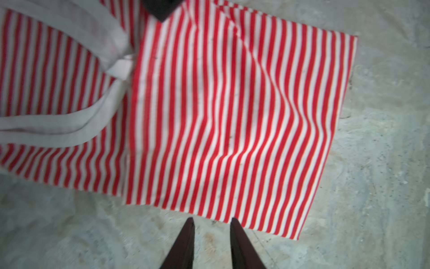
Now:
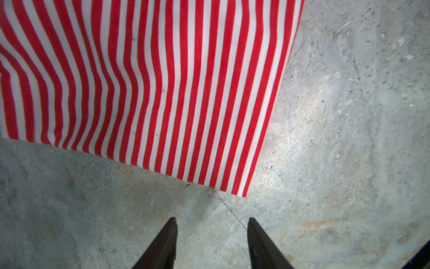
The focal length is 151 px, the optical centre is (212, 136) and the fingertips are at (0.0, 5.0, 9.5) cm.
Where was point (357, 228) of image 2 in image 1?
out of view
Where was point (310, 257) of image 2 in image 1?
out of view
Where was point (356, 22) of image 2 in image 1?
[375, 161]
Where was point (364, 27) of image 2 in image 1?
[379, 164]
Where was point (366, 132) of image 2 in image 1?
[379, 226]
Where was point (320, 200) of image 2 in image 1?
out of view
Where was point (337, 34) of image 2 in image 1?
[363, 167]
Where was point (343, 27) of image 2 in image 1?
[367, 163]
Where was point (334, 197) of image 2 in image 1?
[358, 267]
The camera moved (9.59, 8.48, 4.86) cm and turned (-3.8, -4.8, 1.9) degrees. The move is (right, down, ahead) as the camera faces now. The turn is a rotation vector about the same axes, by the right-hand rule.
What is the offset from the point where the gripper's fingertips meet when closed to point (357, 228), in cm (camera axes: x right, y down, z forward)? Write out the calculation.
Match in image 1: out of view, so can't triangulate
Depth ≈ 13.7 cm
Right of the camera ≈ 13.2 cm
Down from the camera ≈ 7.8 cm
Offset = (right, down, depth) − fingertips = (13.2, 7.8, 13.7) − (0.0, 5.0, 9.5) = (13.2, 2.8, 4.2) cm
Between the fingers? no
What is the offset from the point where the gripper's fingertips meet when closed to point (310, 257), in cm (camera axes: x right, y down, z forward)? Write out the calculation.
Match in image 1: out of view, so can't triangulate
Depth ≈ 14.6 cm
Right of the camera ≈ 9.5 cm
Down from the camera ≈ 11.0 cm
Offset = (right, down, depth) − fingertips = (9.5, 11.0, 14.6) − (0.0, 5.0, 9.5) = (9.5, 6.0, 5.1) cm
Between the fingers? no
